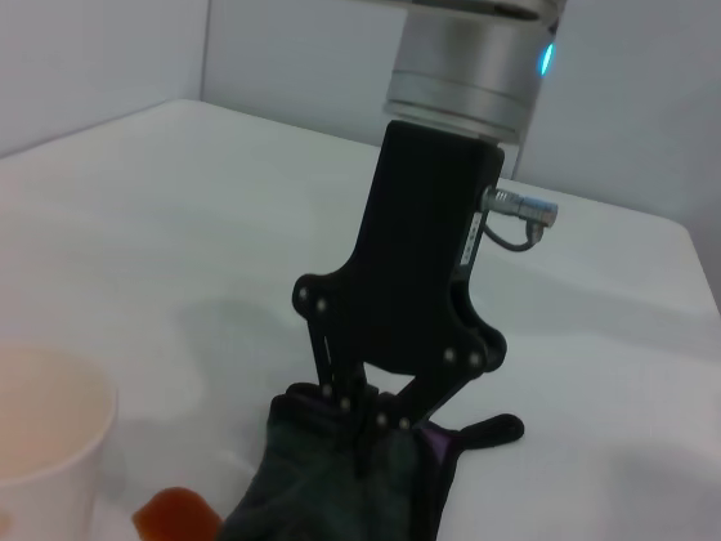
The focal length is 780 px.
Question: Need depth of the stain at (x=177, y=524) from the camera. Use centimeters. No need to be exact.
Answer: ~33 centimeters

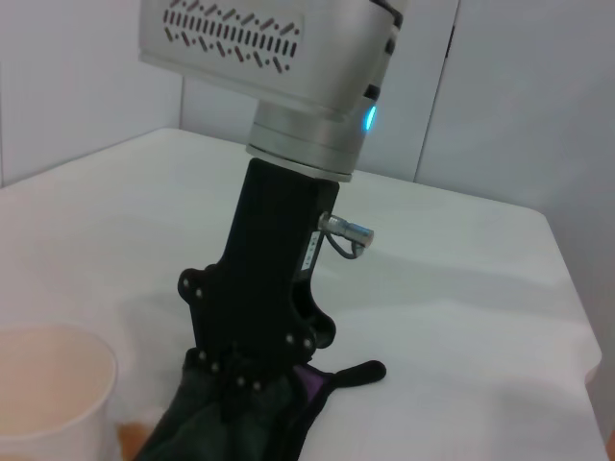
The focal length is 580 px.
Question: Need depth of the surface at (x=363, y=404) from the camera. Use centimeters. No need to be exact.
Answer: ~39 centimeters

